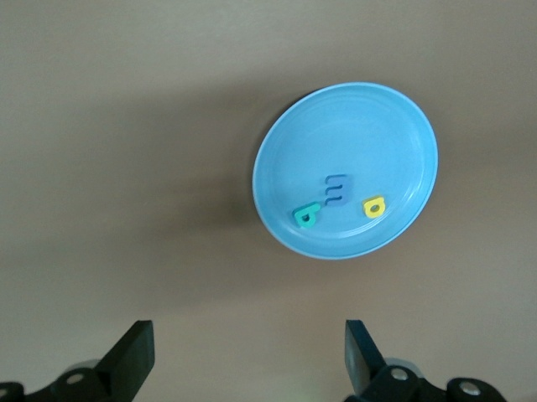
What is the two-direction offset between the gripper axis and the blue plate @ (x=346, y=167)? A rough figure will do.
Go 92 millimeters to the right and 85 millimeters up.

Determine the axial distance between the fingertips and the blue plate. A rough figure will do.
Around 200 millimeters forward.

